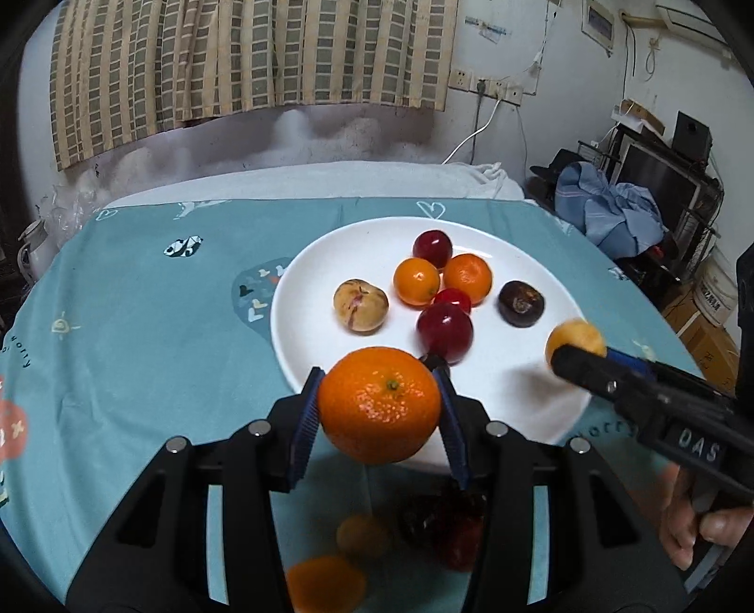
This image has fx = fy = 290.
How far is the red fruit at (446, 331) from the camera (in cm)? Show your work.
Physical size ≈ 4.0 cm
Opposite edges: (418, 318), (471, 342)
Size in pixels = √((471 - 418)² + (342 - 318)²) = 58 px
Depth = focal length × physical size / size in pixels = 290 × 4.0 / 58 = 20.0 cm
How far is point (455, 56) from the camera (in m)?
0.733
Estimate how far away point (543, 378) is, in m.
0.193
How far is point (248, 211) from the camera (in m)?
0.353
